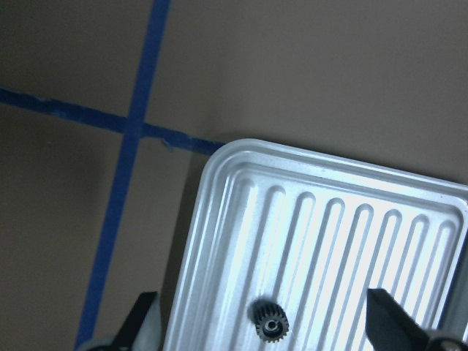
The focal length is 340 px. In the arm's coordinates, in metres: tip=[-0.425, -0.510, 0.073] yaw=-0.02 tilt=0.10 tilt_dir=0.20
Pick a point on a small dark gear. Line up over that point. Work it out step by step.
Small dark gear: at (272, 325)
Where the gripper would land: (244, 255)
Gap right in the image ≈ 0.018 m
Gap up in the image ≈ -0.048 m
Image right, in the arm's axes = (cos(yaw), sin(yaw)) = (cos(-0.02), sin(-0.02)) = (1.000, -0.020)
Image up, in the arm's axes = (-sin(yaw), cos(yaw)) = (0.020, 1.000)
Move = gap right × image right + gap up × image up = 0.018 × (1.000, -0.020) + (-0.048) × (0.020, 1.000) = (0.017, -0.048) m
Goal = tip + move = (-0.425, -0.510) + (0.017, -0.048) = (-0.408, -0.558) m
Distance to move = √(0.017² + (-0.048)²) = 0.051 m
Lined up before the move (within 0.02 m)? 0.051 ≥ 0.02, so no
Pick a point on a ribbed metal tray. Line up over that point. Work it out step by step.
Ribbed metal tray: at (297, 228)
Where the gripper would land: (244, 255)
Gap right in the image ≈ 0.036 m
Gap up in the image ≈ 0.017 m
Image right, in the arm's axes = (cos(yaw), sin(yaw)) = (cos(-0.02), sin(-0.02)) = (1.000, -0.020)
Image up, in the arm's axes = (-sin(yaw), cos(yaw)) = (0.020, 1.000)
Move = gap right × image right + gap up × image up = 0.036 × (1.000, -0.020) + 0.017 × (0.020, 1.000) = (0.036, 0.016) m
Goal = tip + move = (-0.425, -0.510) + (0.036, 0.016) = (-0.389, -0.494) m
Distance to move = √(0.036² + 0.016²) = 0.039 m
Lined up before the move (within 0.02 m)? 0.039 ≥ 0.02, so no
